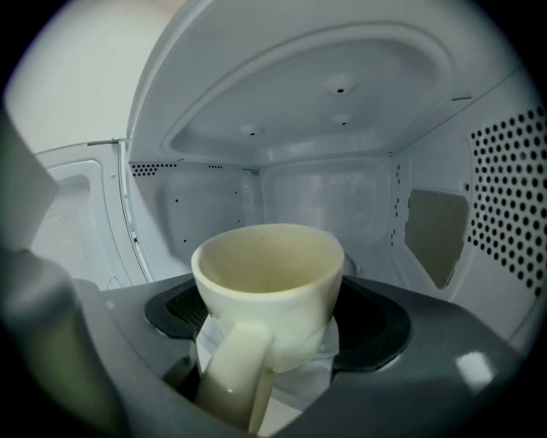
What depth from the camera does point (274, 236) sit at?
0.306 ft

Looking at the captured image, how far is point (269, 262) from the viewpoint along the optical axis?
9.5 cm

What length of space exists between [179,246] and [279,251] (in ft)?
0.455

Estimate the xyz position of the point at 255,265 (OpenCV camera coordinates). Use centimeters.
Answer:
(-1.4, 3.8, 9.4)

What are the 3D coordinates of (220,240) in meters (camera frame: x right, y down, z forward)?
(-0.034, 0.016, 0.080)

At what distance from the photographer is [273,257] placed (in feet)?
0.312

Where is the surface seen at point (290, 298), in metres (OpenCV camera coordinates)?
(0.005, 0.026, 0.037)

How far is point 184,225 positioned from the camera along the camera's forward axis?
152 millimetres

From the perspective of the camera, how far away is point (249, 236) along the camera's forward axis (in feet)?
0.297

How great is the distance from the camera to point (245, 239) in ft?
0.295

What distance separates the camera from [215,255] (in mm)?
77

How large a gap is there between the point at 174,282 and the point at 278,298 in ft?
0.189

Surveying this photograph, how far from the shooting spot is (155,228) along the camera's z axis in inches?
4.62

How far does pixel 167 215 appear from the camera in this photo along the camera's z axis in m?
0.133
